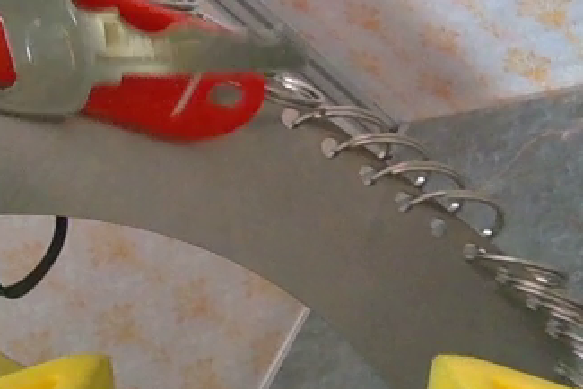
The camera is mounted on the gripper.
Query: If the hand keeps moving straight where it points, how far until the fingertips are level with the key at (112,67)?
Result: Only counting the approach direction, the key at (112,67) is forward of the fingertip plane by 3.8 cm.
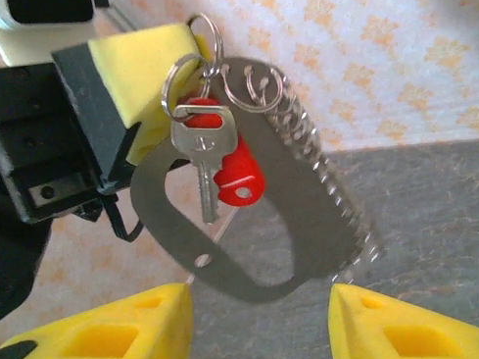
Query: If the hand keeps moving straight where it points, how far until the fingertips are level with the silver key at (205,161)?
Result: Only counting the approach direction, the silver key at (205,161) is forward of the fingertip plane by 5.4 cm.
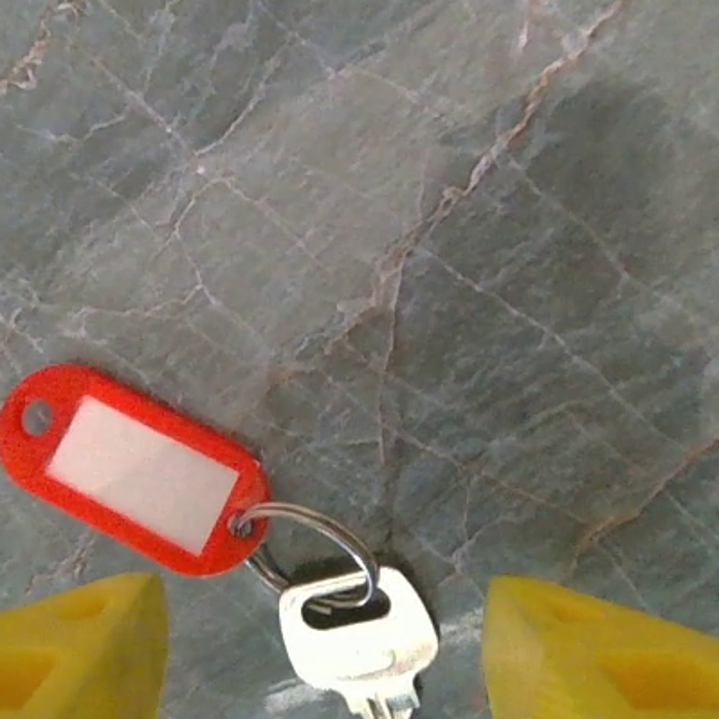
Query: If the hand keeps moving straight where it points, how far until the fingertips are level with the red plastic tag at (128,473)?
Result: Only counting the approach direction, the red plastic tag at (128,473) is forward of the fingertip plane by 2.4 cm.
